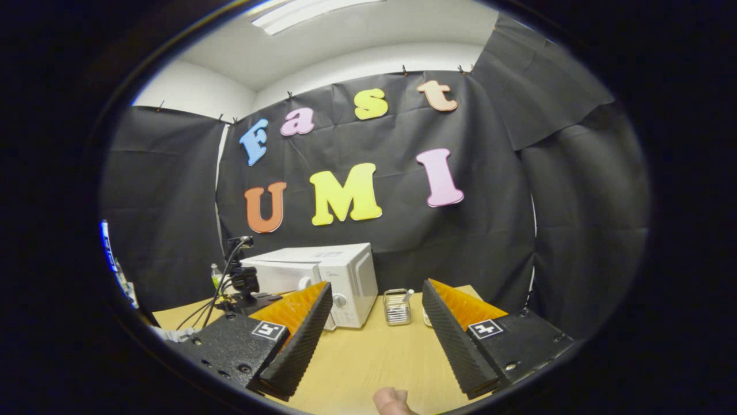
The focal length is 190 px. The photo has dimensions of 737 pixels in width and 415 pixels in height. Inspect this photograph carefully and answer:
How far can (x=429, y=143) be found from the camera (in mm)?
787

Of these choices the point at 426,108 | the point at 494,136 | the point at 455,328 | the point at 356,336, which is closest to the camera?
the point at 455,328

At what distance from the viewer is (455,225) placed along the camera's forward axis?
73.0 cm

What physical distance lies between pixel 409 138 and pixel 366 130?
0.740ft

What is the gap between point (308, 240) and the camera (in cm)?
87.8

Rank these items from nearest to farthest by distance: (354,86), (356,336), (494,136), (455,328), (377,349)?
(455,328)
(377,349)
(356,336)
(494,136)
(354,86)

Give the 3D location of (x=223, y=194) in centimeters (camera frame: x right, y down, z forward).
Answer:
(-96.8, -12.7, 92.2)

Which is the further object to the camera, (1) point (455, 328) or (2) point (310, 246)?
(2) point (310, 246)

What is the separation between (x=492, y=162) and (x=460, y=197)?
0.855 feet

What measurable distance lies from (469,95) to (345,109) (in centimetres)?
71.7

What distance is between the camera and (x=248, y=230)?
0.914 metres

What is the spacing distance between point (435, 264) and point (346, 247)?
39.4cm

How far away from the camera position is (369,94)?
874 millimetres

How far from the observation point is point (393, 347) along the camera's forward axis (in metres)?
0.340

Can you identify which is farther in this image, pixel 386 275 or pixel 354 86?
pixel 354 86

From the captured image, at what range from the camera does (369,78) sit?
2.852ft

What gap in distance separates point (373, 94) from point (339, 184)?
0.648 meters

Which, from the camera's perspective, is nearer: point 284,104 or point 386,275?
point 386,275

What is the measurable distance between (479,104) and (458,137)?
0.313 m

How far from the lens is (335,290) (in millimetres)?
450

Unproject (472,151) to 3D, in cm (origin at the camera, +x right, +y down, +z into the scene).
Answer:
(48.0, -31.7, 72.6)

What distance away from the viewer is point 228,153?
0.942 metres

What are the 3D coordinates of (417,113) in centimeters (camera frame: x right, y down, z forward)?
(24.6, -57.5, 80.2)
